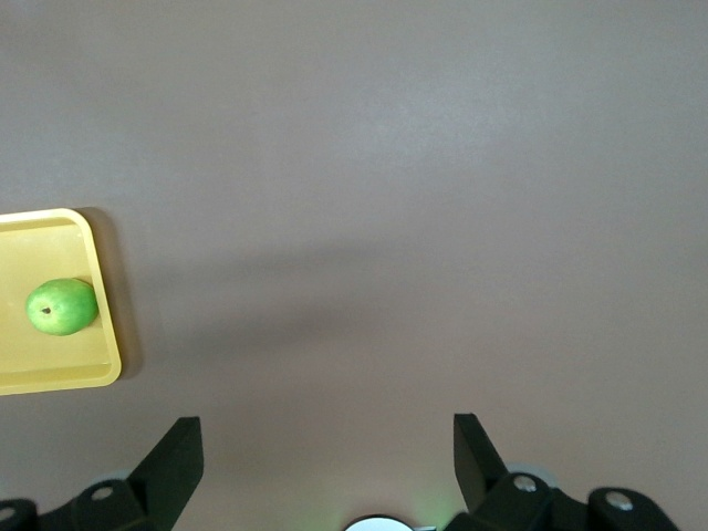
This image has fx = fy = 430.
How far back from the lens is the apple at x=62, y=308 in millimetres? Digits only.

562

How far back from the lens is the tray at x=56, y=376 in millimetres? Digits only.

643

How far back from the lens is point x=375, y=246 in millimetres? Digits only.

601

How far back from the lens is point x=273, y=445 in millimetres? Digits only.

673

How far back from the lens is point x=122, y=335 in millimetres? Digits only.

644

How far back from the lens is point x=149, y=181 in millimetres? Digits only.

595

